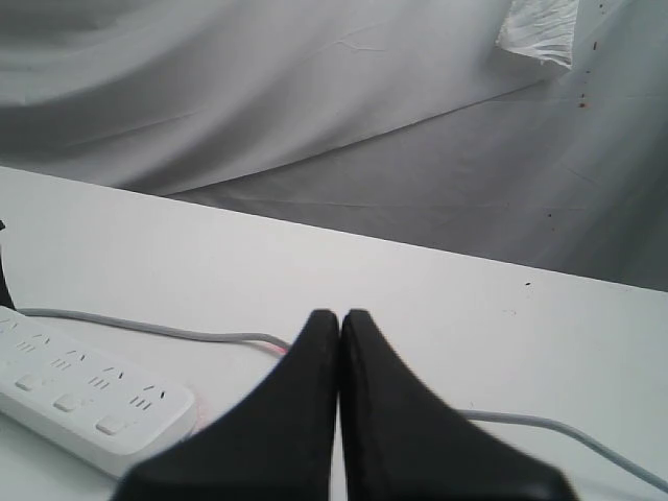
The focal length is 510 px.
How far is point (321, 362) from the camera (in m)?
0.090
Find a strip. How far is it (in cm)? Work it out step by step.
Pixel: (84, 397)
Endpoints: (61, 445), (103, 353)
Size in pixels = sqrt((103 - 61)**2 + (445 - 353)**2) = 101 px
Physical size ~ 7.5 cm
Distance from the camera = focal length * physical size / size in pixels = 510 * 7.5 / 101 = 37.9 cm
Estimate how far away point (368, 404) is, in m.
0.076
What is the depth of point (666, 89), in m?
1.027
